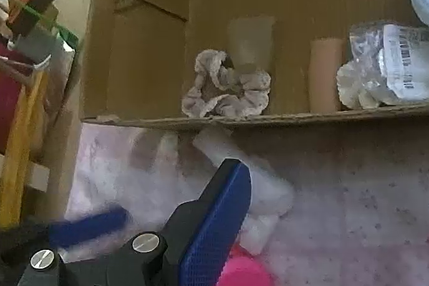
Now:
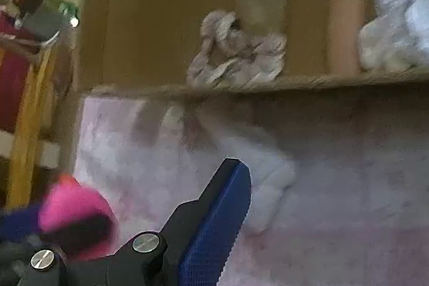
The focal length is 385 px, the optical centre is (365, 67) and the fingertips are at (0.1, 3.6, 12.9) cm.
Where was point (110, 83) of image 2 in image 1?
[113, 113]
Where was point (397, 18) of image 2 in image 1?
[369, 61]
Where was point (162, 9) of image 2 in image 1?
[160, 46]
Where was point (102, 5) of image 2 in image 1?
[105, 41]
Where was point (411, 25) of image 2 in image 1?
[381, 67]
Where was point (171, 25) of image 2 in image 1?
[167, 62]
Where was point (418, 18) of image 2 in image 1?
[386, 62]
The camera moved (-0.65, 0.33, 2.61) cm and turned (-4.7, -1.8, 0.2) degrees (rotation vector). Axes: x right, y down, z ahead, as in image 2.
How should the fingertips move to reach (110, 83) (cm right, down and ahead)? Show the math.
Same point in image 1: (113, 113)
Lens distortion: too large to triangulate
Estimated depth ≈ 20.1 cm
Right of the camera ≈ -15.9 cm
Down from the camera ≈ 1.0 cm
Offset = (right, down, depth) - fingertips = (-15.9, 1.0, 20.1) - (0.1, 3.6, 12.9) = (-16.0, -2.6, 7.2) cm
Between the fingers? no
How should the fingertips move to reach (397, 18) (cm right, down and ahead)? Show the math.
Same point in image 1: (369, 61)
Lens distortion: small
Without the rotation = (369, 61) rotated by (4.7, 1.8, -0.2) degrees = (381, 29)
Disparity in x = 381 - 397 = -16 px
Pixels from centre = 381 - 365 = 16 px
Depth = (focal length × move right - pixels from centre × move ahead) / disparity = (385 × (-0.65) - 16 × 2.61) / (-16) = (-250.25 - 41.76) / (-16) = -292.01 / (-16) = 18.3 cm
Right of the camera = (x - centre x) × depth / focal length = (397 - 365) × 18.3 / 385 = 1.5 cm
Down from the camera = (y - centre y) × depth / focal length = (18 - 67) × 18.3 / 385 = -2.3 cm
Offset = (right, down, depth) - fingertips = (1.5, -2.3, 18.3) - (0.1, 3.6, 12.9) = (1.4, -5.9, 5.4) cm
Between the fingers? no
